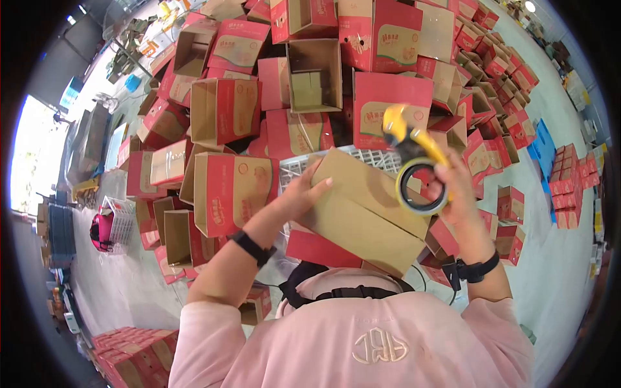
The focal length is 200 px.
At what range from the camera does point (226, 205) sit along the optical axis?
585 millimetres

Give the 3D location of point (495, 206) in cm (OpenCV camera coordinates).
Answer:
(164.1, 8.3, 125.4)

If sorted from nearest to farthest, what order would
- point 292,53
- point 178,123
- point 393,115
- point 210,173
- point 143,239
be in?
point 393,115
point 210,173
point 292,53
point 178,123
point 143,239

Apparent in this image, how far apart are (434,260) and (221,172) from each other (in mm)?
1298

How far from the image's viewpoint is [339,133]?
3.551ft

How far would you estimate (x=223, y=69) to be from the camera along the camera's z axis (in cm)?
76.3

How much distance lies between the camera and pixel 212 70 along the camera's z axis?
762 millimetres

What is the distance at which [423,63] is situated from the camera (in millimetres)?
579

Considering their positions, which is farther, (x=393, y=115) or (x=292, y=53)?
(x=292, y=53)

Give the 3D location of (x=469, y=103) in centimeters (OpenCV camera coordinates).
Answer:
(89.5, -55.0, 79.8)

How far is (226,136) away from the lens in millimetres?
688

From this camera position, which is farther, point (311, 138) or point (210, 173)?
point (311, 138)

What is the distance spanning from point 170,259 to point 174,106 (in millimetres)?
843

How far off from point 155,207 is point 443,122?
156.4 centimetres

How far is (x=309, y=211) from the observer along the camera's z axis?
0.380 m

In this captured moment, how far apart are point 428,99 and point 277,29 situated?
2.264 feet

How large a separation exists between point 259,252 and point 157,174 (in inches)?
32.05

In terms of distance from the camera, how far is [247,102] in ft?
2.449

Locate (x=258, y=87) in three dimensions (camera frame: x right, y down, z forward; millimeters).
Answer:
(-256, -498, 770)

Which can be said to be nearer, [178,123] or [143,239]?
[178,123]

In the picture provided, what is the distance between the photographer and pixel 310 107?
0.834 meters

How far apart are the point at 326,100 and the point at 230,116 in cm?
45.9

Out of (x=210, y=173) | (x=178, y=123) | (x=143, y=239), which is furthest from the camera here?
(x=143, y=239)
